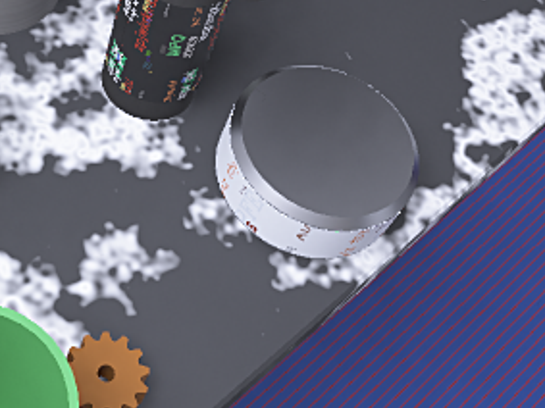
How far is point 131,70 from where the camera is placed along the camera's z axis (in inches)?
17.55

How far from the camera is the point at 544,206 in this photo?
1311mm

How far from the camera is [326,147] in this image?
45.1 cm

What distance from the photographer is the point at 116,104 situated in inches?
18.57

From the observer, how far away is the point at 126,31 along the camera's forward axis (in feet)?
1.415

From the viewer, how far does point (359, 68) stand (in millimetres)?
525

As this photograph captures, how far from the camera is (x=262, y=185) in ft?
1.423

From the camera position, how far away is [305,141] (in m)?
0.449
